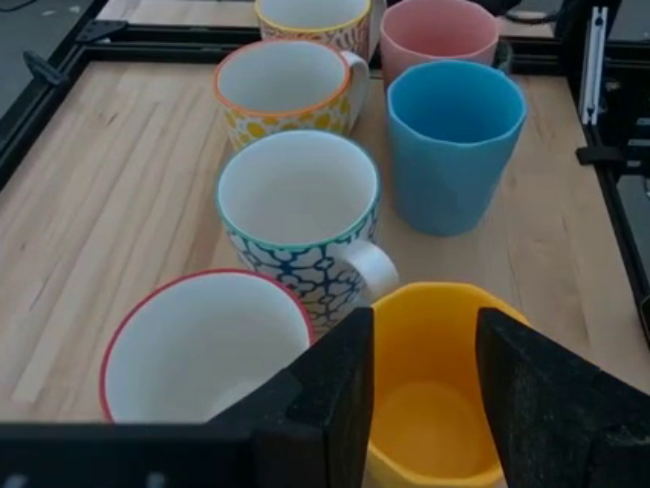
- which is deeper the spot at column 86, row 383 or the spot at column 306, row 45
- The spot at column 86, row 383
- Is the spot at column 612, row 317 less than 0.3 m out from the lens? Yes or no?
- No
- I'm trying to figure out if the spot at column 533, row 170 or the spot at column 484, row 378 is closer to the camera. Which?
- The spot at column 484, row 378
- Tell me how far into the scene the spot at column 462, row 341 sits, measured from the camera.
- 0.254 m
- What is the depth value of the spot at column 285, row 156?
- 0.280 m
